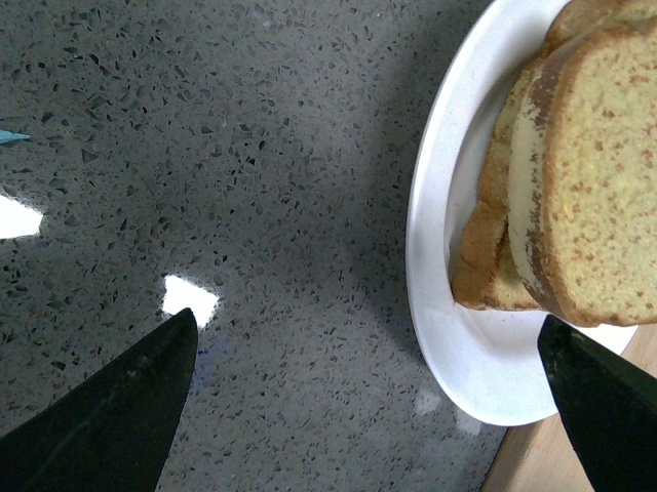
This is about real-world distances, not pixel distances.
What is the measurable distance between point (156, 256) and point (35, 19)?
0.064m

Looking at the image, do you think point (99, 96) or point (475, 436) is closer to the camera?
point (99, 96)

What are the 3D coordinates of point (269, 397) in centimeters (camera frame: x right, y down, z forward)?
(-2.1, 5.3, 14.8)

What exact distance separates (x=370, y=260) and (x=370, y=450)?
86 millimetres

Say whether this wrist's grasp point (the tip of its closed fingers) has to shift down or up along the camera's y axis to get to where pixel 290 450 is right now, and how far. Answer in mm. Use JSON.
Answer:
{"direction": "down", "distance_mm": 55}

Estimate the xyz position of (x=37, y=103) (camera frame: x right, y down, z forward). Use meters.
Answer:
(-0.071, -0.037, 0.100)

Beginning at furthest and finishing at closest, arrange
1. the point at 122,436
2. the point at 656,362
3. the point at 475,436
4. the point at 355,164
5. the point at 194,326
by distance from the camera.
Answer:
the point at 656,362 > the point at 475,436 > the point at 355,164 > the point at 194,326 > the point at 122,436

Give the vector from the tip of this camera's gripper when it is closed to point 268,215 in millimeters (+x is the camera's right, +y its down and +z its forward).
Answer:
(-29, -33, 35)

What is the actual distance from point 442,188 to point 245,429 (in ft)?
0.360

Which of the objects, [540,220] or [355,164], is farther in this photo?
[355,164]

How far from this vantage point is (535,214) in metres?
0.129

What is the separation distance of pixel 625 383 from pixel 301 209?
0.101 meters

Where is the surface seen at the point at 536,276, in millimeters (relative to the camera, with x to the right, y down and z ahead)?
(70, 8, 137)

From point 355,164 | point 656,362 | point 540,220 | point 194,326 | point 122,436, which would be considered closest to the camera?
point 122,436

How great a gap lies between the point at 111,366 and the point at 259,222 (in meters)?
0.068

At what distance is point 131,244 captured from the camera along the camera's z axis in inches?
4.56

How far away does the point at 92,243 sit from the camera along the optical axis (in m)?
0.111

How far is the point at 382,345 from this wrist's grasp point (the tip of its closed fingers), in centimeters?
7.5

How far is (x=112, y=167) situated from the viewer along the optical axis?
0.110 metres

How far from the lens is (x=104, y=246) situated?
0.368 ft

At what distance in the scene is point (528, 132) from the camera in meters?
0.129

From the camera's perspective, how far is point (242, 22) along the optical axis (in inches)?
4.78

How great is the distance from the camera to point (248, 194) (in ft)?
0.432

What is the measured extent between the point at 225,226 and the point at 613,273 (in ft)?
0.434

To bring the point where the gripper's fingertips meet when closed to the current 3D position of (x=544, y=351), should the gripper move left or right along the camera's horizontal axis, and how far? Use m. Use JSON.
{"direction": "right", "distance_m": 0.044}

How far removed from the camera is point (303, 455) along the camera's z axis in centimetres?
16.1

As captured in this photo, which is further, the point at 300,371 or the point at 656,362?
the point at 656,362
